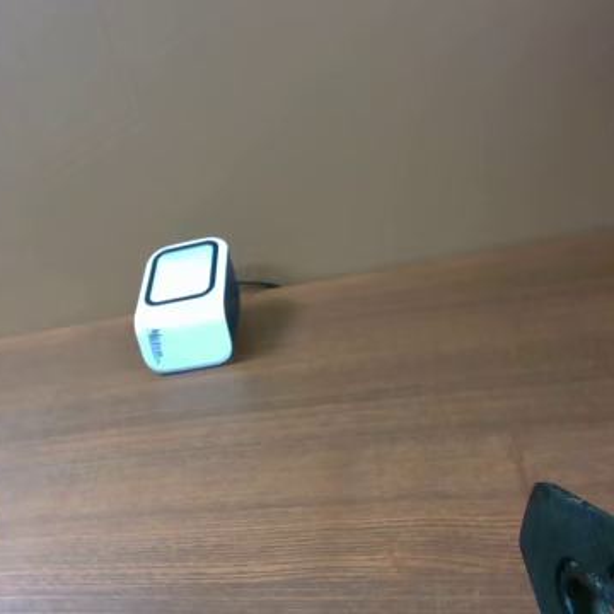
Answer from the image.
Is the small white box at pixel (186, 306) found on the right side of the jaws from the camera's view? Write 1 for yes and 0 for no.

0

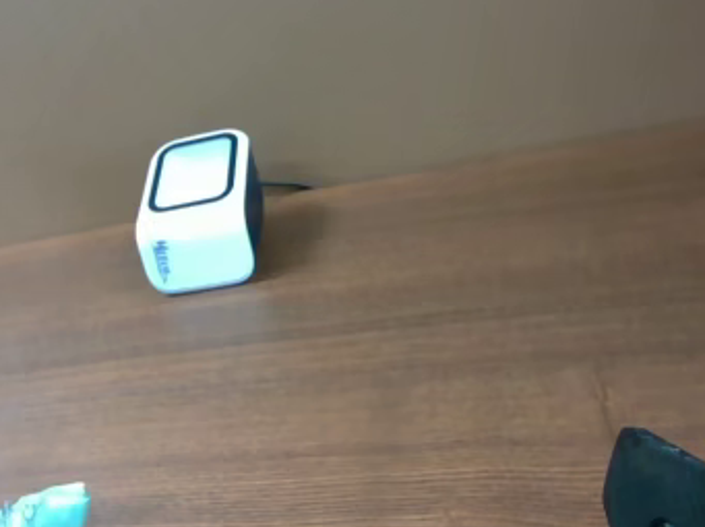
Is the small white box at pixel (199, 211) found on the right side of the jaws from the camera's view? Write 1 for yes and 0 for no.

0

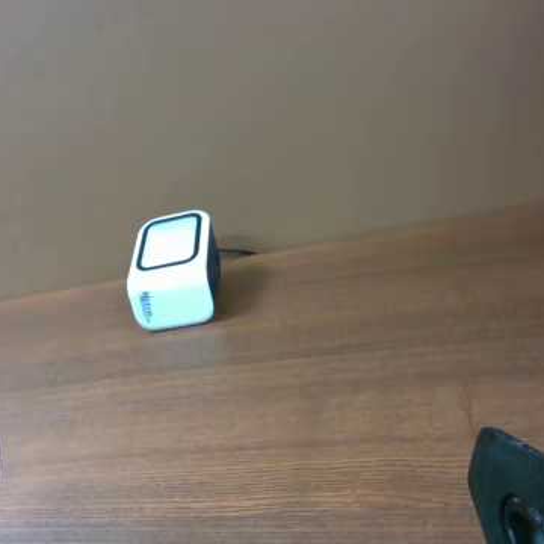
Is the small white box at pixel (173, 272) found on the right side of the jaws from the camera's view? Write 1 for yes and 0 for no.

0

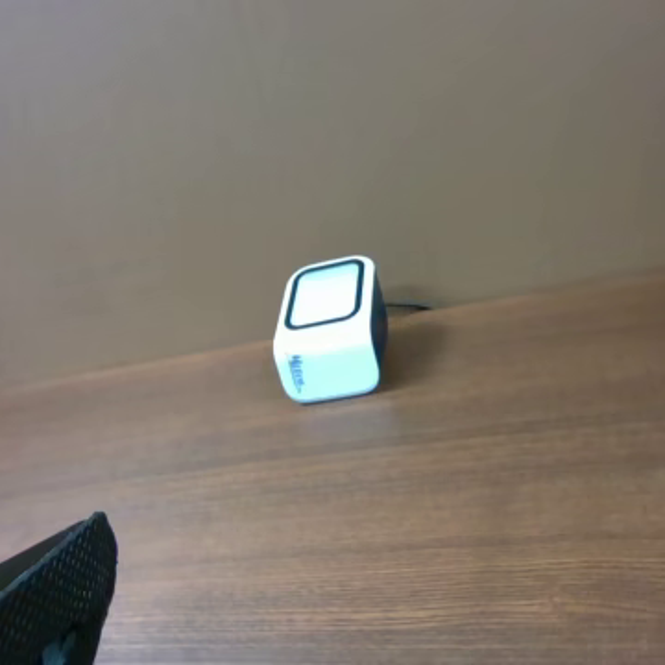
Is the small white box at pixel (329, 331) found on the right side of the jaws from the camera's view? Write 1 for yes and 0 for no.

0

